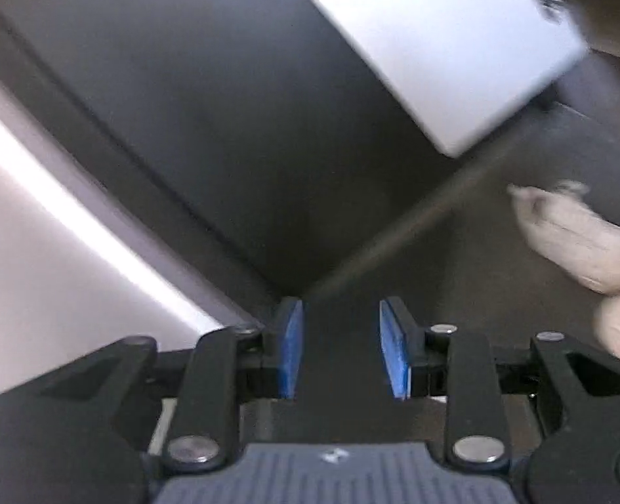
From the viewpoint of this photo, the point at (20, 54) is 994 mm away.
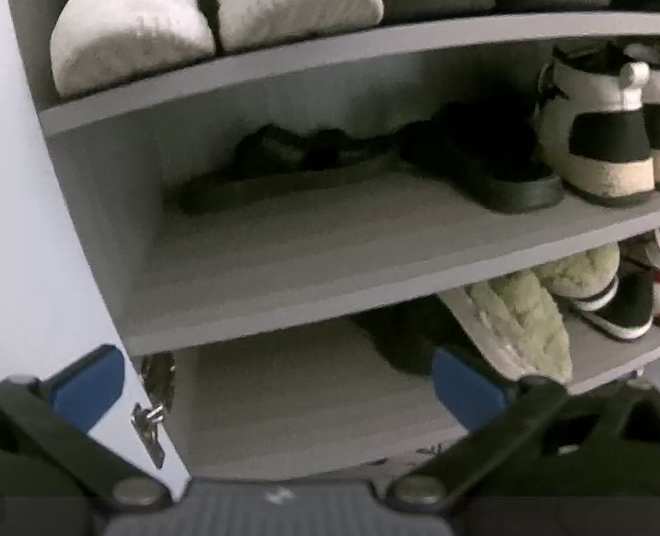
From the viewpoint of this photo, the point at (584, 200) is 413 mm away.
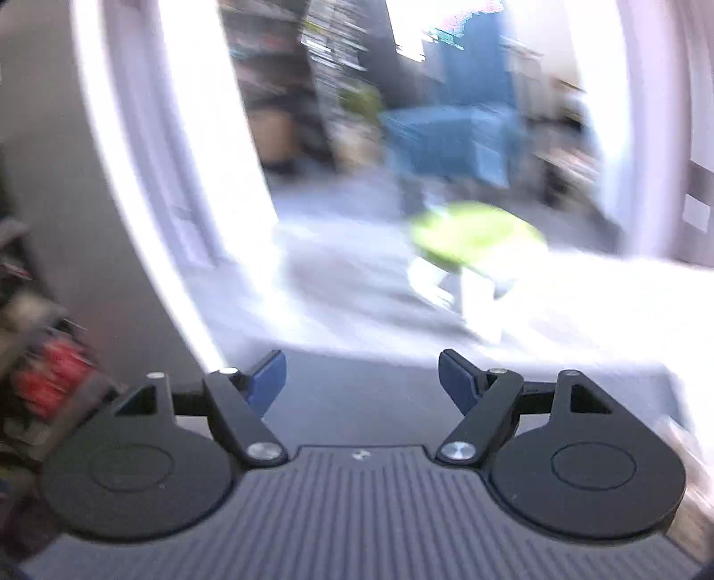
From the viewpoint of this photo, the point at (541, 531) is 37 mm away.
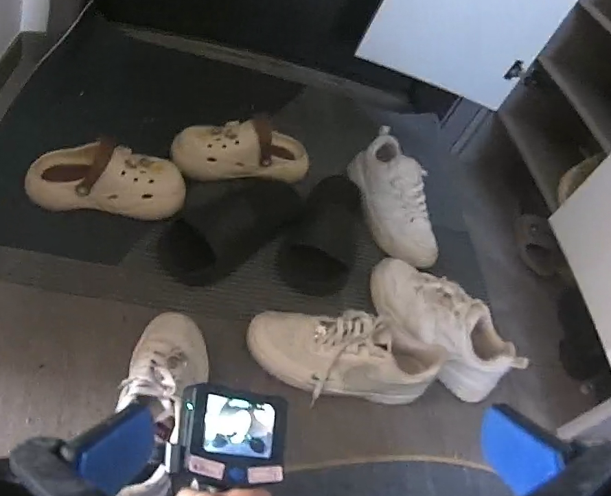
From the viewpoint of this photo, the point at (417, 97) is 1350 mm away.
